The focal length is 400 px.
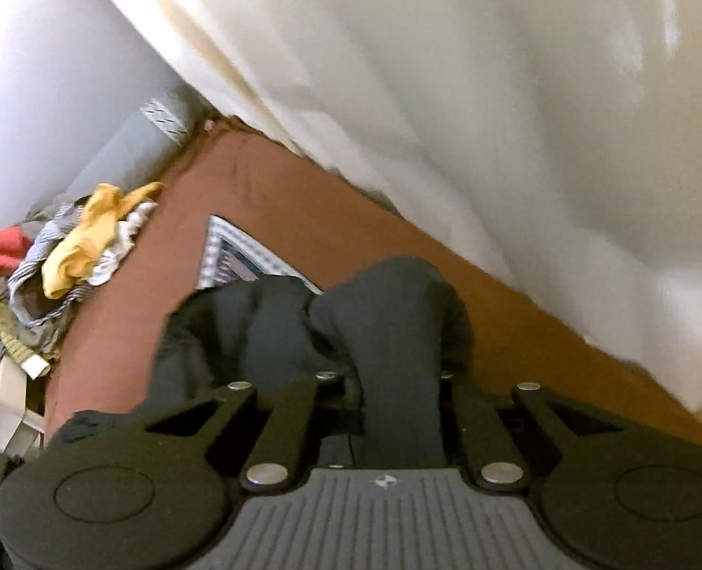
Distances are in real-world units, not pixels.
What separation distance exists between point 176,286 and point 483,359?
384 millimetres

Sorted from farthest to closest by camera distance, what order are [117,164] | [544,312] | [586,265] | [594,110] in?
[117,164], [544,312], [586,265], [594,110]

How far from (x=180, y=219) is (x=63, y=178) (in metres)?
0.506

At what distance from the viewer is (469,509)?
51 mm

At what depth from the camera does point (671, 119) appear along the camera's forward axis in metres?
0.092

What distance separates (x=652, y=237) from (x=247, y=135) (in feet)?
2.182

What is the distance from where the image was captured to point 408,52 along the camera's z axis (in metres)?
0.183

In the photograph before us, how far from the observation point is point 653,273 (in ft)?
0.488

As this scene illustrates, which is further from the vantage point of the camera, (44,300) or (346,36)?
(44,300)

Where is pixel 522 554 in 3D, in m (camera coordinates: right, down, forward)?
(0.022, 0.037, 0.041)

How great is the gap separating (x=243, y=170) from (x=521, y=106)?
0.498 metres

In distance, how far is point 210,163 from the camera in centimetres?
67.1

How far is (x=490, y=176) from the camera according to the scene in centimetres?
20.9

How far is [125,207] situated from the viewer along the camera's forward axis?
0.686m

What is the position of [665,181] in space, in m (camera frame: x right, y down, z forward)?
(0.117, -0.039, 0.112)

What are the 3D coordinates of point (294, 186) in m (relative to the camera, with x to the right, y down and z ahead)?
(-0.071, -0.121, 0.478)

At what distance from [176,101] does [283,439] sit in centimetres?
93.8

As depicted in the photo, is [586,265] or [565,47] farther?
[586,265]

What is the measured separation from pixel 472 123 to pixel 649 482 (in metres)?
0.185

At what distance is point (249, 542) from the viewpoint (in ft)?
0.150

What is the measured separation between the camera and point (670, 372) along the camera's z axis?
6.56 inches

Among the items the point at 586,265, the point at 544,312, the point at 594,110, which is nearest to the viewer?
the point at 594,110

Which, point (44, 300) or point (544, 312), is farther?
point (44, 300)
